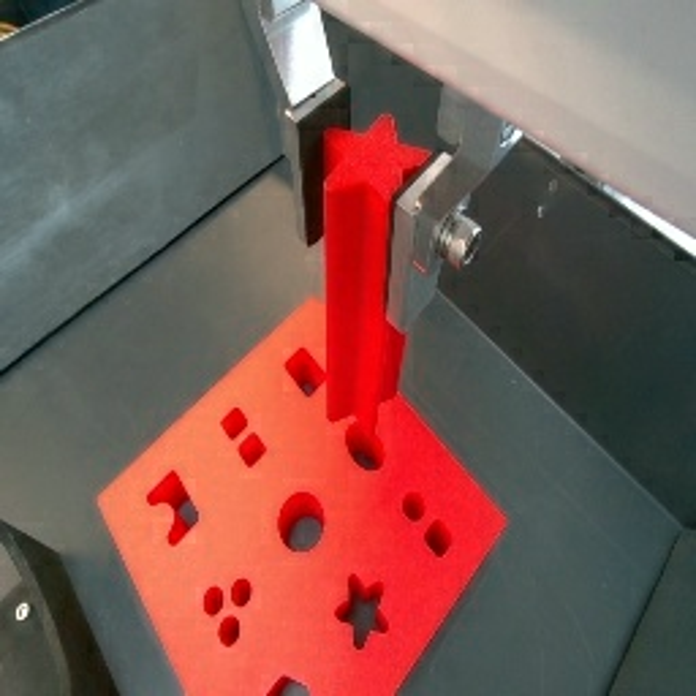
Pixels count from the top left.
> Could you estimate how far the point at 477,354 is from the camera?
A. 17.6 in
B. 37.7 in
A.
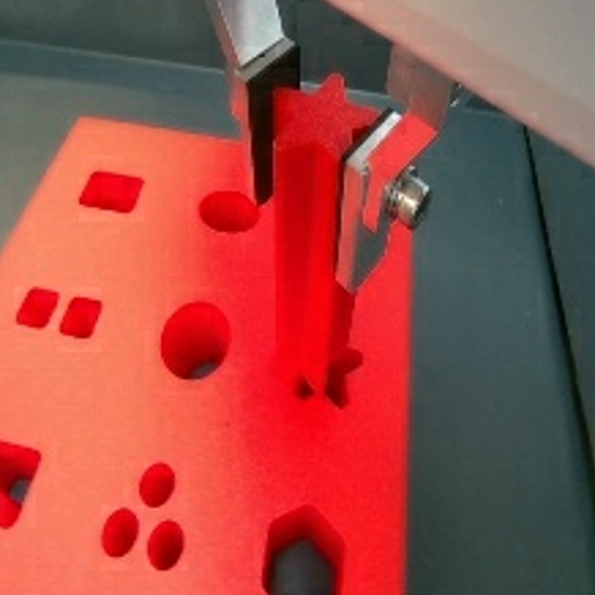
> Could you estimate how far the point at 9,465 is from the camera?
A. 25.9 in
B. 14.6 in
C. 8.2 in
C.
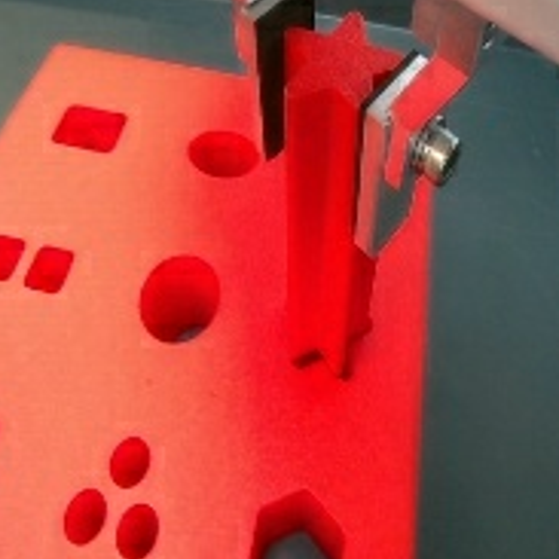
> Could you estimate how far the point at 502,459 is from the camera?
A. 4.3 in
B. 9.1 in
B.
